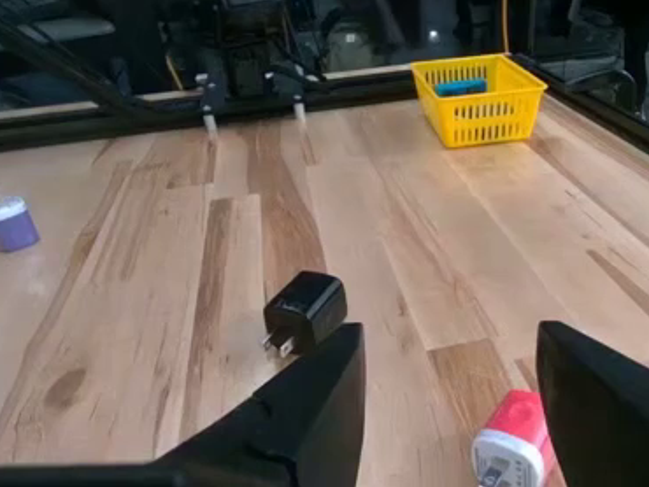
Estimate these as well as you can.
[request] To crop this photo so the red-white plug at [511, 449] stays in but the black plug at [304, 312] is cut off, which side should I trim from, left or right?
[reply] Left.
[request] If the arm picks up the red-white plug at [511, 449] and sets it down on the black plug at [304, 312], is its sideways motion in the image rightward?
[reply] No.
